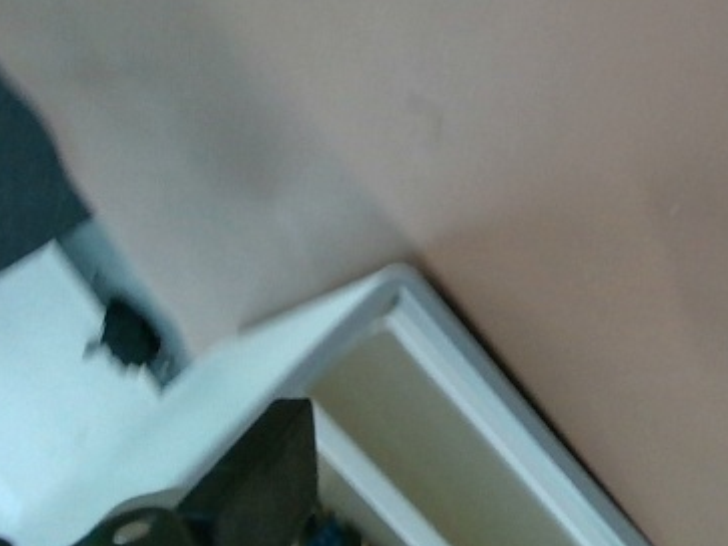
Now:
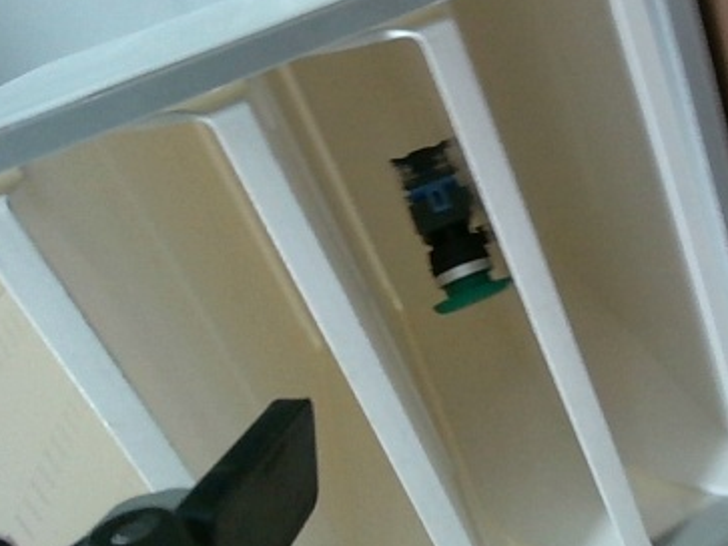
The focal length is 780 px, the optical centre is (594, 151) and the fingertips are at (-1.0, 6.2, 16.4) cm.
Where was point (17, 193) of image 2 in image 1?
out of view
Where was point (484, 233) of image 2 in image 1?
out of view
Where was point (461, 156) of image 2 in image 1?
[344, 491]
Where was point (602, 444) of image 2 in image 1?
out of view
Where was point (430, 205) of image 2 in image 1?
out of view
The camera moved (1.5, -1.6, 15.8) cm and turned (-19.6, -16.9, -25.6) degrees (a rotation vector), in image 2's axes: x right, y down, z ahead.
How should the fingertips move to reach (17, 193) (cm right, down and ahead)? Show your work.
Same point in image 1: out of view, so can't triangulate
Estimated depth ~ 21.8 cm
Right of the camera ~ -16.3 cm
Down from the camera ~ 1.2 cm
From the fingertips = (right, down, depth) - fingertips = (-16.3, 1.2, 21.8) - (-1.0, 6.2, 16.4) = (-15.3, -5.0, 5.4) cm
Between the fingers? no
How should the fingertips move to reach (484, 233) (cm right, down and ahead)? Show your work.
Same point in image 1: out of view, so can't triangulate
Estimated depth ~ 37.4 cm
Right of the camera = (x - centre x) * depth / focal length = (484 - 594) * 37.4 / 780 = -5.3 cm
Down from the camera = (y - centre y) * depth / focal length = (233 - 151) * 37.4 / 780 = 3.9 cm
From the fingertips = (right, down, depth) - fingertips = (-5.3, 3.9, 37.4) - (-1.0, 6.2, 16.4) = (-4.3, -2.3, 21.0) cm
Between the fingers? no
